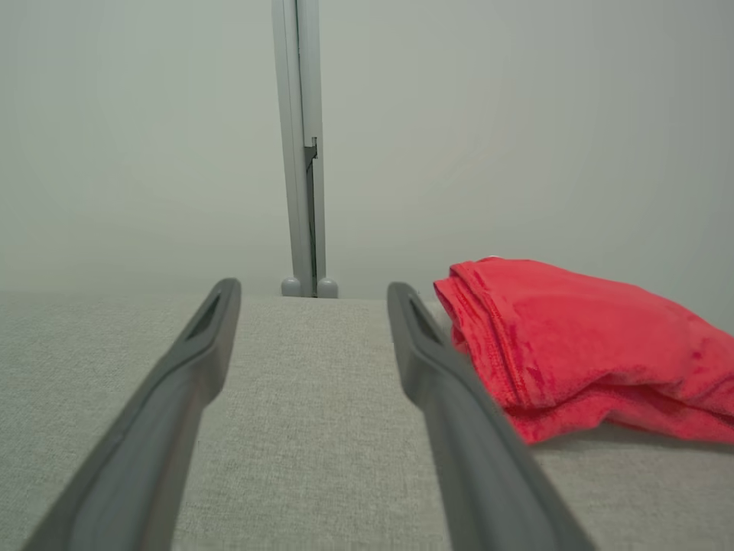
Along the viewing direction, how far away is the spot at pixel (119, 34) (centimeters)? Roughly 54.2 centimeters
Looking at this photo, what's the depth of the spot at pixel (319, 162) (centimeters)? Roughly 63.1 centimeters
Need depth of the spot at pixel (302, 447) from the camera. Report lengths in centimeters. Roughly 23.6 centimeters
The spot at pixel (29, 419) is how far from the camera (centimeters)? Roughly 23.7 centimeters
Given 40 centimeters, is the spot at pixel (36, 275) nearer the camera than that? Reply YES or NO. NO
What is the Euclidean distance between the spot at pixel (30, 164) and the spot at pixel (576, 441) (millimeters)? Roughly 929 millimeters
